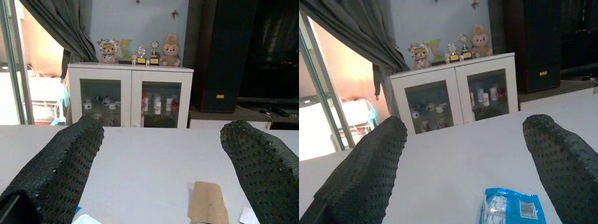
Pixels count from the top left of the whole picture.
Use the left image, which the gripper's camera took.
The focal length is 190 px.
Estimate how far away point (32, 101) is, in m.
1.448
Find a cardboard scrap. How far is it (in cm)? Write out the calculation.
Position in the image: (205, 203)
Edges: (188, 202), (224, 202)
Size in the image = 224 - 188 = 36 px
Real size ≈ 6.3 cm
Depth = focal length · real size / size in the image = 190 · 6.3 / 36 = 33.2 cm
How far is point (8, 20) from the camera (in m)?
1.229
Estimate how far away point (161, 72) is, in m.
1.052
